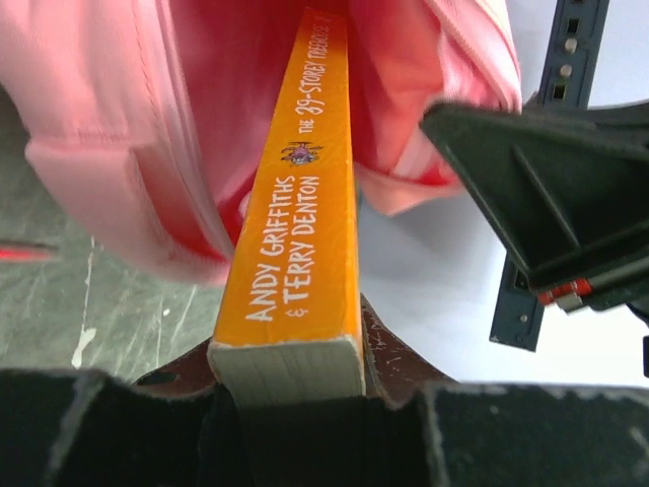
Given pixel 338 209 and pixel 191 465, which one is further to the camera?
pixel 338 209

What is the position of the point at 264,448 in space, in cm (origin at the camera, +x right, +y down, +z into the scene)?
(-1.1, 3.8, 8.1)

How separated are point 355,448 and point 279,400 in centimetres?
1.8

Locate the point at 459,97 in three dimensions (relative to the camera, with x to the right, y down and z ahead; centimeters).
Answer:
(5.2, -5.6, 16.7)

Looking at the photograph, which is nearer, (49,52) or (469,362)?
(49,52)

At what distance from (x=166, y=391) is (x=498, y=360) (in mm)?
815

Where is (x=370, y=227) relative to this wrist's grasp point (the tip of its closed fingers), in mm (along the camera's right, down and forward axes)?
(94, -49, 720)

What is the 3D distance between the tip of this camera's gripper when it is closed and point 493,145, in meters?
0.090

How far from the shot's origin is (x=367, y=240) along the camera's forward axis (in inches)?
34.36

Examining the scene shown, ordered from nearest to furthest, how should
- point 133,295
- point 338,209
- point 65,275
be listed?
point 338,209 → point 65,275 → point 133,295

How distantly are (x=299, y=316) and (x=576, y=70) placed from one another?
0.447m

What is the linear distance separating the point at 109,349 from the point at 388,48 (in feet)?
0.972

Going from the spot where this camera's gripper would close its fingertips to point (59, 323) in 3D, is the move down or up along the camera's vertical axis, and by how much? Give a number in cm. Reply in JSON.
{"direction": "down", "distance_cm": 3.4}

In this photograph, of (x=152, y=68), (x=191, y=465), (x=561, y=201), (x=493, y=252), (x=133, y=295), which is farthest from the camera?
(x=493, y=252)

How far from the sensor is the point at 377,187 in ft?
0.713

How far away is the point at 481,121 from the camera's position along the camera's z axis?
0.531 ft

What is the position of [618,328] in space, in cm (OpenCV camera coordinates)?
(49.1, 14.1, 71.1)

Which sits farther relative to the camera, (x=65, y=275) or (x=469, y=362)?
(x=469, y=362)

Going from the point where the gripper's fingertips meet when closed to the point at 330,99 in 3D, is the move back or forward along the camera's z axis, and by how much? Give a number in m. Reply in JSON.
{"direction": "back", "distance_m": 0.021}

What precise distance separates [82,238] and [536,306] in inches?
15.42

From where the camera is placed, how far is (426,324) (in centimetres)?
83.2

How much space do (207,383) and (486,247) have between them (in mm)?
781

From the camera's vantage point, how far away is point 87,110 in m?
0.146

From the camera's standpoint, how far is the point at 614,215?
0.163 m

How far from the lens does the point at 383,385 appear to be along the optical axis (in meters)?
0.071

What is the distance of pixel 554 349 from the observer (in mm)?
748

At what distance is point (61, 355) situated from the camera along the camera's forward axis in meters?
0.298
